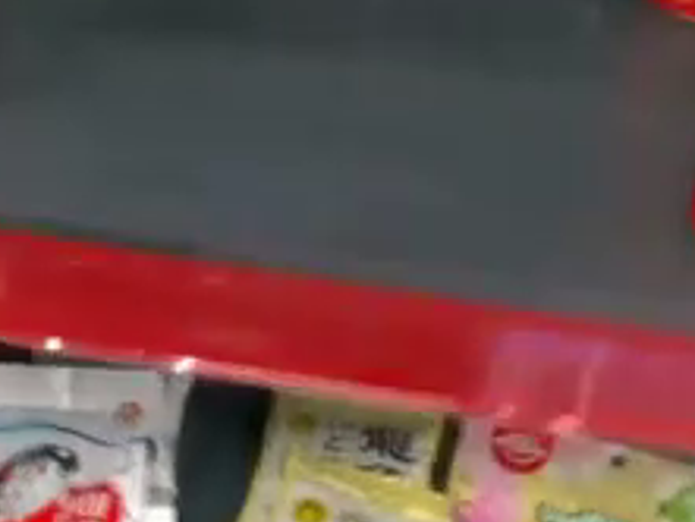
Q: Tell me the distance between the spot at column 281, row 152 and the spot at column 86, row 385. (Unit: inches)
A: Just about 16.7 in.
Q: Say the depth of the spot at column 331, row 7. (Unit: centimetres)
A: The camera is 49.4 cm from the spot at column 331, row 7.
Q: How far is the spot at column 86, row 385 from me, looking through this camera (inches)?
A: Roughly 30.1 in from the viewpoint.
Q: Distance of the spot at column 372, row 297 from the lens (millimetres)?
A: It's 345 mm away.
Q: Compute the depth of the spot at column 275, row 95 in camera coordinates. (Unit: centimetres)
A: The camera is 43.2 cm from the spot at column 275, row 95.
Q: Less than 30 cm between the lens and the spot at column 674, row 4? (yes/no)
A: No.
